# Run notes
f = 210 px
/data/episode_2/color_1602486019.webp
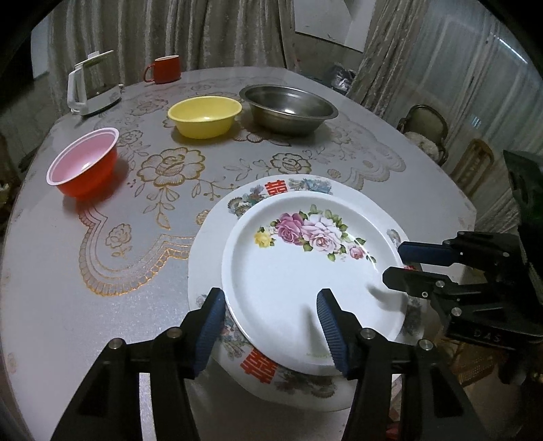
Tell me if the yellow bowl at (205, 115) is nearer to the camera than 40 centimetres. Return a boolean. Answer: true
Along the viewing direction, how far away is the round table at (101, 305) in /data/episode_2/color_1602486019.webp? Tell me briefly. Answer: Roughly 13.3 centimetres.
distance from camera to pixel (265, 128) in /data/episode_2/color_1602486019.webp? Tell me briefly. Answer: Roughly 32.6 centimetres.
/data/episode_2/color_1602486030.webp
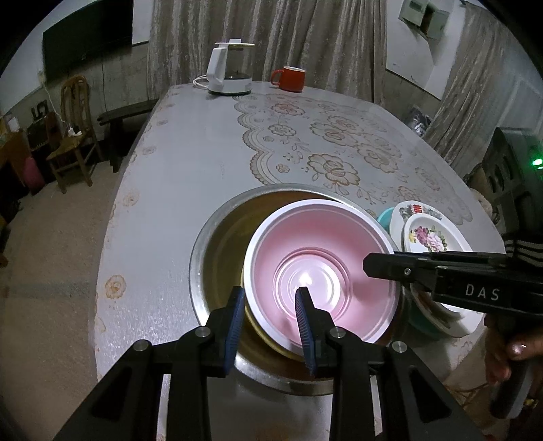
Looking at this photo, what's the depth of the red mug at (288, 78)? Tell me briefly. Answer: The camera is 56.2 centimetres from the red mug at (288, 78).
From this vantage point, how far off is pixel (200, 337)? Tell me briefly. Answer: Looks like 7.4 centimetres.
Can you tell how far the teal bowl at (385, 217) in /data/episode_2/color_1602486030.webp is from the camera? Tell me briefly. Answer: The teal bowl at (385, 217) in /data/episode_2/color_1602486030.webp sits about 24.0 centimetres away.
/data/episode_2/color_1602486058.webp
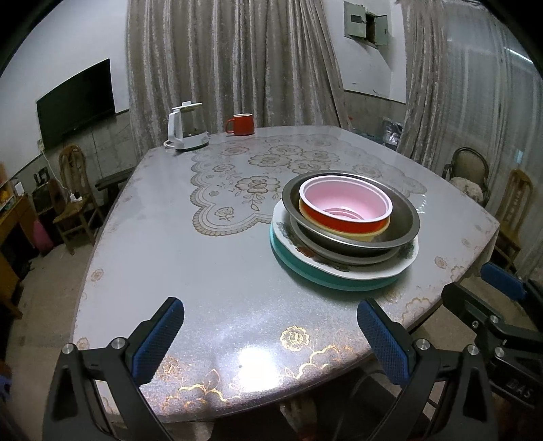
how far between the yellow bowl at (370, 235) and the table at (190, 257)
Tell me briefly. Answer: Estimated: 22.4 centimetres.
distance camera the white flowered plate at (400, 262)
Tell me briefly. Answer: The white flowered plate at (400, 262) sits about 20.0 centimetres away.
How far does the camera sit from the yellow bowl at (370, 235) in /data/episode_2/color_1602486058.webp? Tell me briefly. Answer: I'd say 20.2 centimetres.
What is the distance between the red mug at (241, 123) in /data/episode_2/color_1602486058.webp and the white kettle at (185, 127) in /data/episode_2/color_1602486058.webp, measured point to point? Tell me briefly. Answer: Around 24.1 centimetres, point to point.
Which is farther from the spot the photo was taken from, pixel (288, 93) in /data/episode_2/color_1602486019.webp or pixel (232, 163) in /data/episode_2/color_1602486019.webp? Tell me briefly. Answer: The farther one is pixel (288, 93) in /data/episode_2/color_1602486019.webp.
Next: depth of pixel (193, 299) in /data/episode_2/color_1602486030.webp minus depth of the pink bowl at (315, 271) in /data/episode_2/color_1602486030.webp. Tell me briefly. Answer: Depth difference is -6.0 centimetres.
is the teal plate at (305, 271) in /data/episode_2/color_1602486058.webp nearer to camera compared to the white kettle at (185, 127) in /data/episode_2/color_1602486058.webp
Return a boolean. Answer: true
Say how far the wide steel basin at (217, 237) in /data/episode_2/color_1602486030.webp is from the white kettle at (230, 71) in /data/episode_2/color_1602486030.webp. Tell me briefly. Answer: I'd say 56.8 centimetres.
